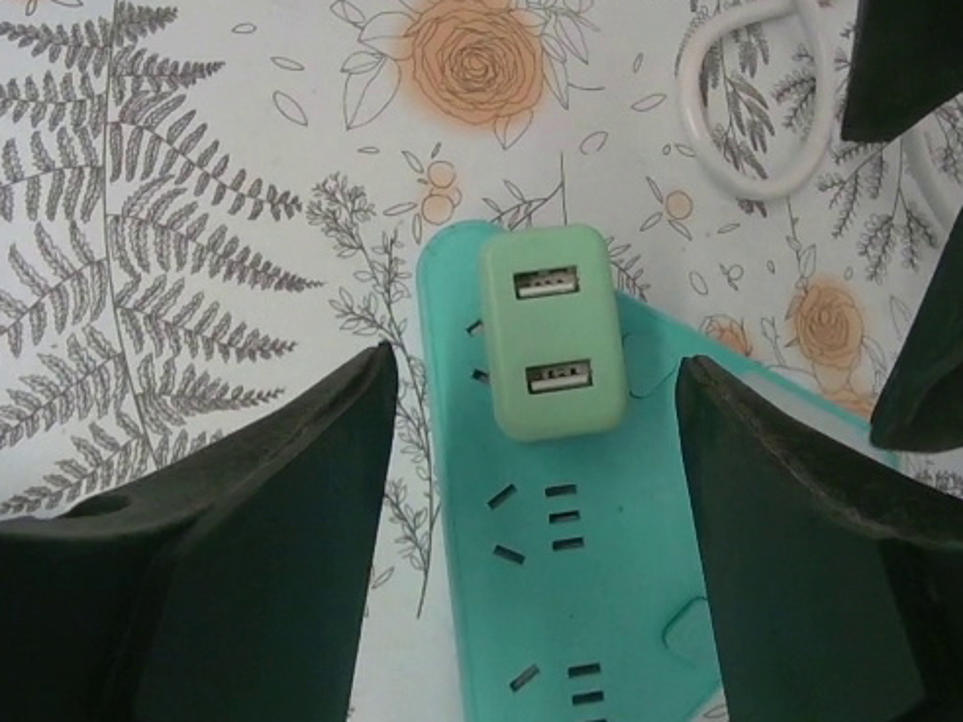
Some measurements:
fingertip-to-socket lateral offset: 0.6 centimeters right
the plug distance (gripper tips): 0.8 centimeters
